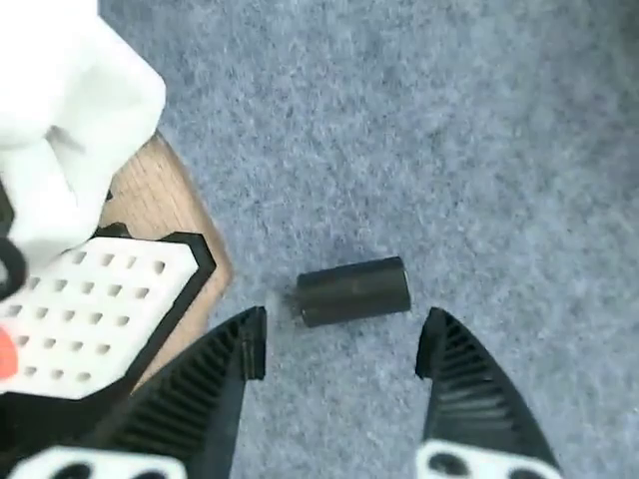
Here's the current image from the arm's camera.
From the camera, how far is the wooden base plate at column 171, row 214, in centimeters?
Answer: 16.1
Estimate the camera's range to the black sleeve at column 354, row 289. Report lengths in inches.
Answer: 5.4
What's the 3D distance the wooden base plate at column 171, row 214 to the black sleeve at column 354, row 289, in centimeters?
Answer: 7.1
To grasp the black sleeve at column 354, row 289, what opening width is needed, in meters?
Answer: 0.017
